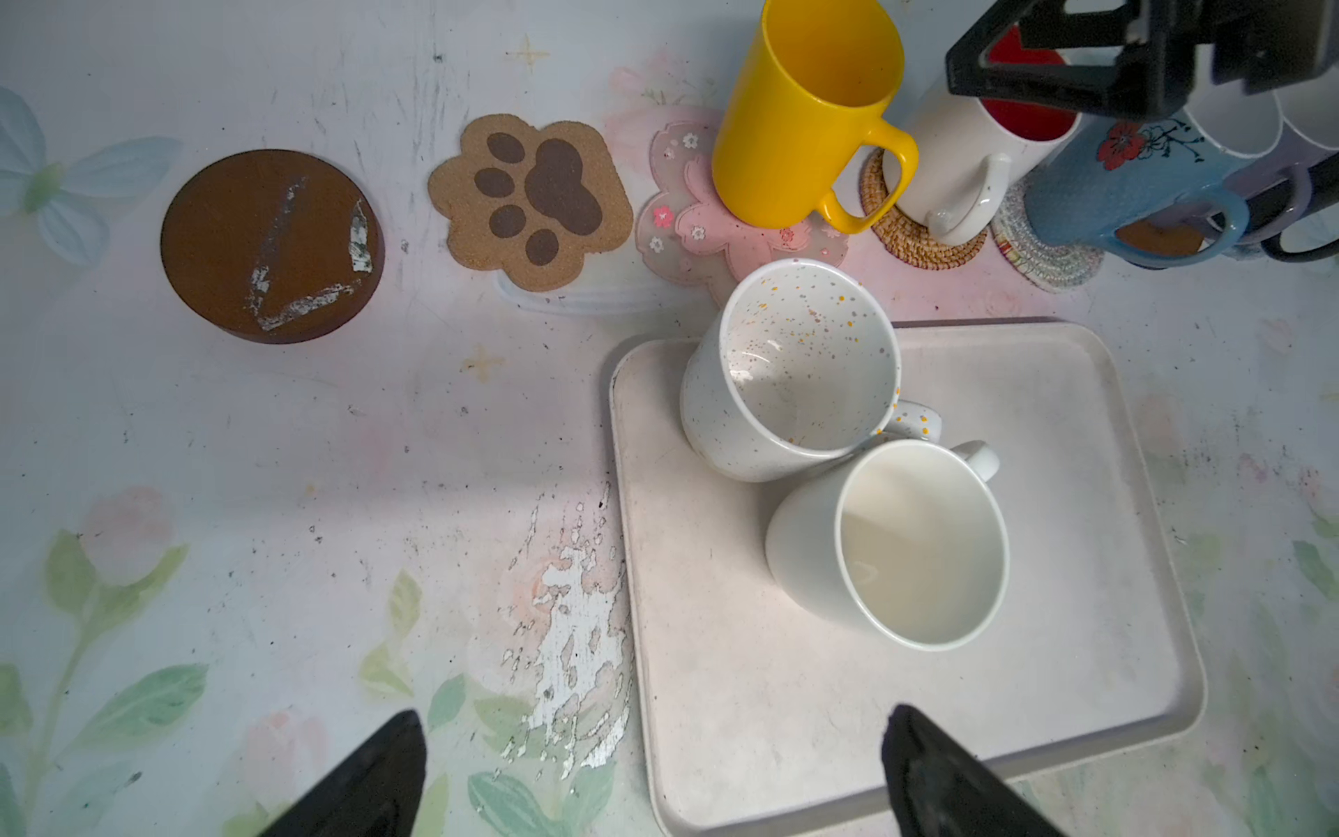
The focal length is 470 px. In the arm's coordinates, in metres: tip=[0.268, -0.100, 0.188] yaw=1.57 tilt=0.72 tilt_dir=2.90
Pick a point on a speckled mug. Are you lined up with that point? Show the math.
Speckled mug: at (792, 376)
Where the gripper would land if it went straight down: (594, 613)
Offset right in the image ≈ 0.121 m
Offset up in the image ≈ 0.132 m
Image right, in the arm's axes = (cos(yaw), sin(yaw)) = (cos(1.57), sin(1.57)) = (0.001, 1.000)
Image up, in the arm's axes = (-sin(yaw), cos(yaw)) = (-1.000, 0.001)
Move = offset right · image right + offset up · image up = 0.121 · (0.001, 1.000) + 0.132 · (-1.000, 0.001) = (-0.132, 0.121) m
Goal = tip + move = (0.268, -0.100) + (-0.132, 0.121) = (0.136, 0.021) m
Length of the move = √((-0.132)² + 0.121²) = 0.179 m
Lined up (within 0.02 m)? 0.179 ≥ 0.02, so no
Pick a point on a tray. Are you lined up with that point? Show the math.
Tray: at (769, 690)
Where the gripper would land if it went straight down: (594, 613)
Offset right in the image ≈ 0.101 m
Offset up in the image ≈ -0.043 m
Image right, in the arm's axes = (cos(yaw), sin(yaw)) = (cos(1.57), sin(1.57)) = (0.001, 1.000)
Image up, in the arm's axes = (-sin(yaw), cos(yaw)) = (-1.000, 0.001)
Move = offset right · image right + offset up · image up = 0.101 · (0.001, 1.000) + (-0.043) · (-1.000, 0.001) = (0.043, 0.101) m
Goal = tip + move = (0.268, -0.100) + (0.043, 0.101) = (0.311, 0.001) m
Length of the move = √(0.043² + 0.101²) = 0.110 m
Lined up (within 0.02 m)? 0.110 ≥ 0.02, so no
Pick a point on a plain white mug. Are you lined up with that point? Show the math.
Plain white mug: at (927, 513)
Where the gripper would land if it went straight down: (594, 613)
Offset right in the image ≈ 0.158 m
Offset up in the image ≈ 0.047 m
Image right, in the arm's axes = (cos(yaw), sin(yaw)) = (cos(1.57), sin(1.57)) = (0.001, 1.000)
Image up, in the arm's axes = (-sin(yaw), cos(yaw)) = (-1.000, 0.001)
Move = offset right · image right + offset up · image up = 0.158 · (0.001, 1.000) + 0.047 · (-1.000, 0.001) = (-0.047, 0.158) m
Goal = tip + move = (0.268, -0.100) + (-0.047, 0.158) = (0.221, 0.058) m
Length of the move = √((-0.047)² + 0.158²) = 0.165 m
Lined up (within 0.02 m)? 0.165 ≥ 0.02, so no
